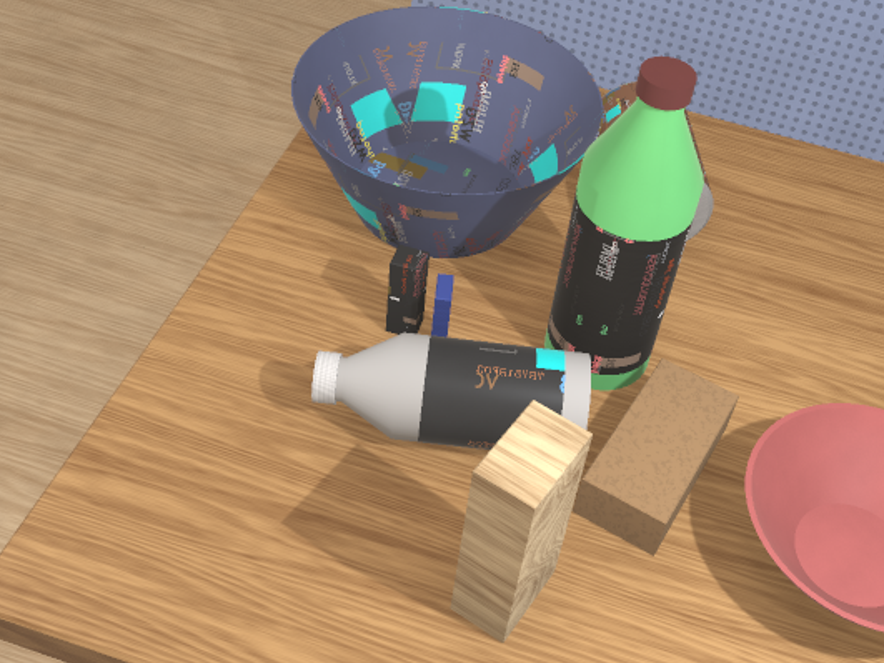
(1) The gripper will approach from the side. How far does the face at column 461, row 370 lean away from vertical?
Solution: 74°
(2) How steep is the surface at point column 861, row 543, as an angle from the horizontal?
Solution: 0°
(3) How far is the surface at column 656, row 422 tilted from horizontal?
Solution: 0°
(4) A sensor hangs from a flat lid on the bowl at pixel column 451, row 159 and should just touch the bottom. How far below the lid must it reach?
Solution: 4 in
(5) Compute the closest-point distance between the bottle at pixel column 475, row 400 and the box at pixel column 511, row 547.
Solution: 2 in
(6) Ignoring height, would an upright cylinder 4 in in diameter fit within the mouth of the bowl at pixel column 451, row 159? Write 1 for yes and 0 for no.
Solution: 1
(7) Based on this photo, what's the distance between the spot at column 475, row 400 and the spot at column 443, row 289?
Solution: 3 in
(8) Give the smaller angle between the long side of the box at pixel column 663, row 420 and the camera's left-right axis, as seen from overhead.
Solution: 58°
